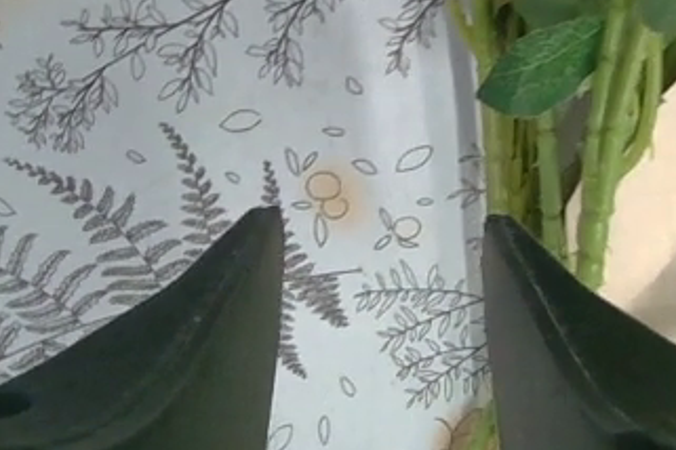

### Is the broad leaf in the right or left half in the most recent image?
right

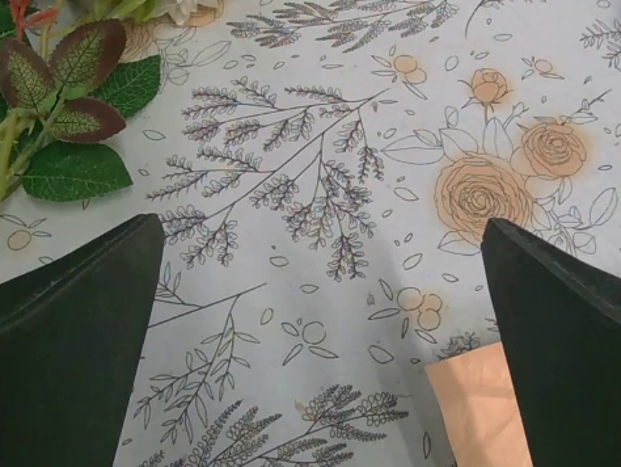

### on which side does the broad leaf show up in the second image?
left

